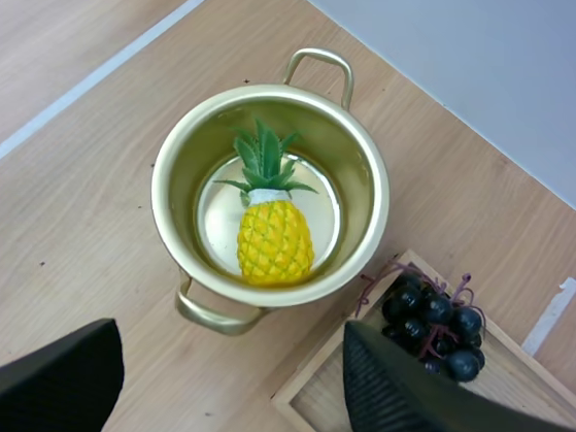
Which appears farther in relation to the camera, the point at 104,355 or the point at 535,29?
the point at 535,29

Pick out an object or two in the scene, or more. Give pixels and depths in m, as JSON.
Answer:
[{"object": "uncovered pot", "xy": [167, 154], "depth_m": 0.280}]

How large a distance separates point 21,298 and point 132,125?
173 mm

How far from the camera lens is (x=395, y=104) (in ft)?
1.288

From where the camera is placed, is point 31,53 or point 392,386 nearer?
point 392,386

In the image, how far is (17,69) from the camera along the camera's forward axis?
1.213ft

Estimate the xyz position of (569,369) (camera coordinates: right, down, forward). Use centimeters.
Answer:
(23.1, 12.6, 32.7)

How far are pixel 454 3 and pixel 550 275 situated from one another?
0.874 ft

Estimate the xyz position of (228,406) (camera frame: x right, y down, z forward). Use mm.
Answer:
(-45, 145, 296)

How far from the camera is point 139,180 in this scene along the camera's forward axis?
1.136 ft

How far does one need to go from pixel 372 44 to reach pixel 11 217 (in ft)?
1.215

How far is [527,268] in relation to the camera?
35.2cm

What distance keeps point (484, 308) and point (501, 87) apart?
20.2 cm

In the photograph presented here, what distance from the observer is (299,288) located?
25.6 centimetres

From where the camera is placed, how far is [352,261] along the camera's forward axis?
26.7 cm

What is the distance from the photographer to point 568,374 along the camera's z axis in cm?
32.5

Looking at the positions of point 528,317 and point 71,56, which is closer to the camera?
point 528,317

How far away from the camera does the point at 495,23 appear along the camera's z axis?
0.371 meters
